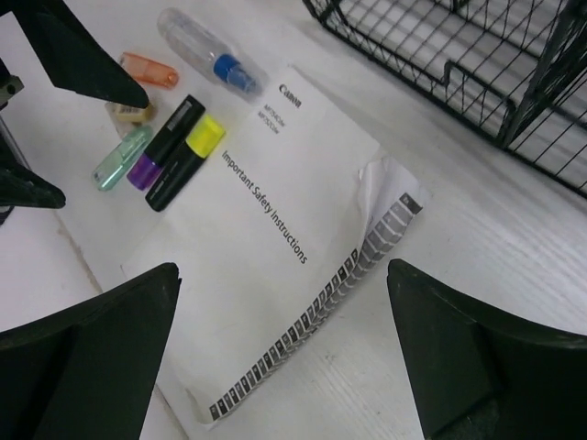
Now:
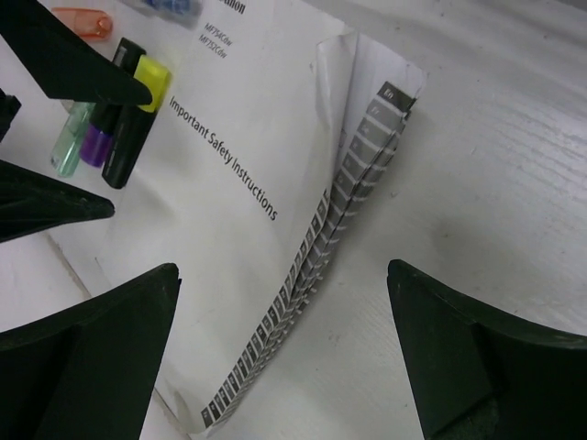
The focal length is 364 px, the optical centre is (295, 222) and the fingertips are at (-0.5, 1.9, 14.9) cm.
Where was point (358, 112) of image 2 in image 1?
[383, 206]
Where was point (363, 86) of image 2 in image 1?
[389, 191]
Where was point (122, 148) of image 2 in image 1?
[171, 180]
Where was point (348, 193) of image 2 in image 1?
[369, 257]
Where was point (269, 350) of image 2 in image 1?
[281, 361]
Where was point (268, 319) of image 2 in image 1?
[287, 336]
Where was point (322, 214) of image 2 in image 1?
[348, 267]
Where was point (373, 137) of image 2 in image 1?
[393, 225]
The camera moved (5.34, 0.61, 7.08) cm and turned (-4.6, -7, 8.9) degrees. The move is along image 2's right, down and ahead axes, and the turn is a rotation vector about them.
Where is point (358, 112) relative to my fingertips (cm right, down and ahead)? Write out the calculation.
In image 1: (383, 206)
Lens distortion: small
Without the rotation = (383, 206) rotated by (4.6, 7, -8.9) degrees = (426, 158)
Shift in x = 426 − 358 = 68 px
Pixels from centre = 426 − 295 = 131 px
Depth = (focal length × move right − pixels from centre × move ahead) / shift = (364 × 5.34 − 131 × 7.08) / 68 = (1943.76 − 927.48) / 68 = 1016.28 / 68 = 14.9 cm
Right of the camera = (x − centre x) × depth / focal length = (358 − 295) × 14.9 / 364 = 2.6 cm
Down from the camera = (y − centre y) × depth / focal length = (112 − 222) × 14.9 / 364 = -4.5 cm
Offset = (right, down, depth) − fingertips = (2.6, -4.5, 14.9) − (-0.5, 1.9, 14.9) = (3.1, -6.4, 0.0) cm
Between the fingers? no
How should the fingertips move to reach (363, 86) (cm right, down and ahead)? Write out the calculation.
In image 1: (389, 191)
Lens distortion: small
Without the rotation = (389, 191) rotated by (4.6, 7, -8.9) degrees = (431, 141)
Shift in x = 431 − 363 = 68 px
Pixels from centre = 431 − 295 = 136 px
Depth = (focal length × move right − pixels from centre × move ahead) / shift = (364 × 5.34 − 136 × 7.08) / 68 = (1943.76 − 962.88) / 68 = 980.88 / 68 = 14.4 cm
Right of the camera = (x − centre x) × depth / focal length = (363 − 295) × 14.4 / 364 = 2.7 cm
Down from the camera = (y − centre y) × depth / focal length = (86 − 222) × 14.4 / 364 = -5.4 cm
Offset = (right, down, depth) − fingertips = (2.7, -5.4, 14.4) − (-0.5, 1.9, 14.9) = (3.2, -7.3, -0.5) cm
Between the fingers? no
